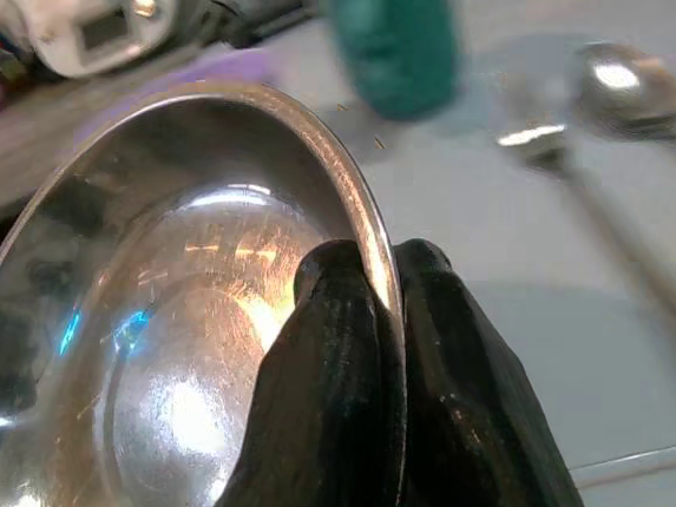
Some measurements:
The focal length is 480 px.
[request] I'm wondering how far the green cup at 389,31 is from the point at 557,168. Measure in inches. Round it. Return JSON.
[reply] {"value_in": 4}
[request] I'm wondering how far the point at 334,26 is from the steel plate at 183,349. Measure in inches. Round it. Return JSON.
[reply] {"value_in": 7}
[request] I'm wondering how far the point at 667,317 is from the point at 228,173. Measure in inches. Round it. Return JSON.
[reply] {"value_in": 6}
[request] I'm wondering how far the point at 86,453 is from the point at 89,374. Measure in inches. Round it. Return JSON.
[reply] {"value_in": 1}
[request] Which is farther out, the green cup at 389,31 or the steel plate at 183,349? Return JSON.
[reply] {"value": "green cup"}
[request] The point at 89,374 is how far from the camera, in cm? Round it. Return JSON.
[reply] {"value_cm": 17}
